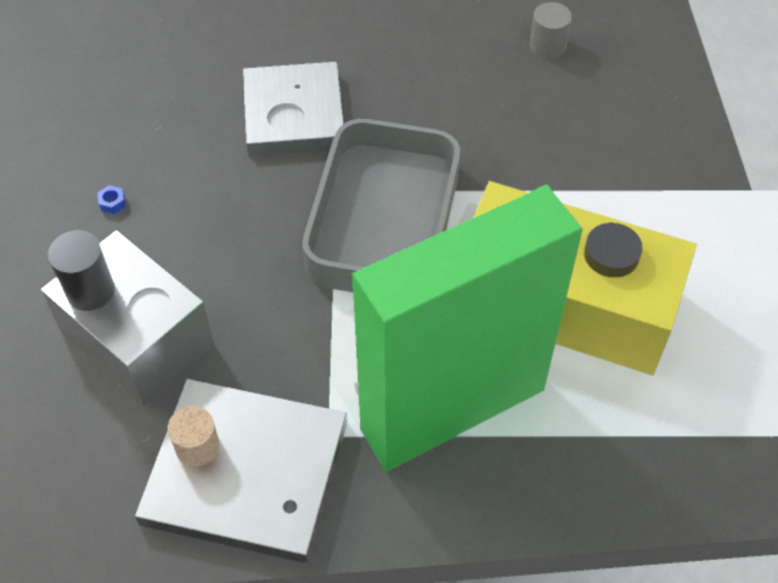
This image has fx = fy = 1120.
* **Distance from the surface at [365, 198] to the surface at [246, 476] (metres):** 0.256
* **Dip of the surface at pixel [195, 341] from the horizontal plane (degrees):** 90
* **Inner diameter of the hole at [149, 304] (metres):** 0.029
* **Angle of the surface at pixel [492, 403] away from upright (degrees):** 0
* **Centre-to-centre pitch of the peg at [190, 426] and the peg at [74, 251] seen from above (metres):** 0.126
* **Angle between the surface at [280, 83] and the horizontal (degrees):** 0
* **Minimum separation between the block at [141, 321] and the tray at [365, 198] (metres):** 0.089
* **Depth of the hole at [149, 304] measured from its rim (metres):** 0.004
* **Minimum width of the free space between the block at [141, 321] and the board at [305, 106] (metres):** 0.143
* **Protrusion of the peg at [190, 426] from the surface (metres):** 0.029
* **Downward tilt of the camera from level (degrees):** 57
